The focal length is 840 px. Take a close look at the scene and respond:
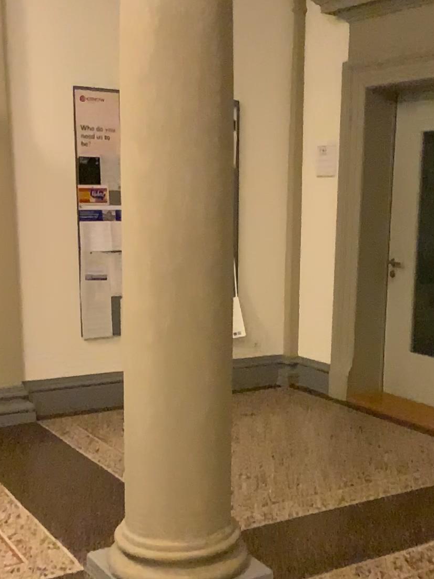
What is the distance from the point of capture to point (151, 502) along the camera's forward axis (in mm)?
2940

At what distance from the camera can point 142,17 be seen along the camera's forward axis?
8.98 ft

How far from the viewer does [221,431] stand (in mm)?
3097

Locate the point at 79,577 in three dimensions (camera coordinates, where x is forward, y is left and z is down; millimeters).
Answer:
(3086, 509, 1068)

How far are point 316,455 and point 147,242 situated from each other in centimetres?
218

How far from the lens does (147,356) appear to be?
288cm

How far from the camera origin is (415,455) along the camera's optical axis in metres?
4.63

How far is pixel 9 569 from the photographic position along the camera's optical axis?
3.19 m

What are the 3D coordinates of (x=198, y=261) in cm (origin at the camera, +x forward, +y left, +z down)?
(288, 6, -9)

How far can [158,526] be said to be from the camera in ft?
9.69

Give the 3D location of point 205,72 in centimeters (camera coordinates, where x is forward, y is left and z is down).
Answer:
(285, 3, -72)

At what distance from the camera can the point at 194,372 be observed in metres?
2.93

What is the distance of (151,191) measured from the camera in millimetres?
2823
